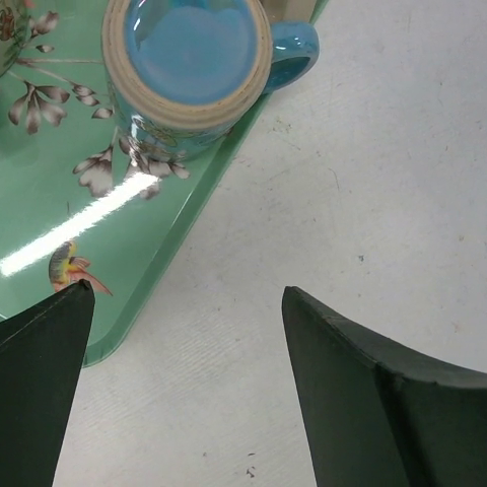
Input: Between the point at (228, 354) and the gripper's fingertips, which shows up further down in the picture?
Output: The point at (228, 354).
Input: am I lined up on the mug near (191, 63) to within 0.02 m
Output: No.
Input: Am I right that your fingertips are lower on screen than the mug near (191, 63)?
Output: Yes.
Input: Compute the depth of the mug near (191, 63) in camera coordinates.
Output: Approximately 0.188 m.
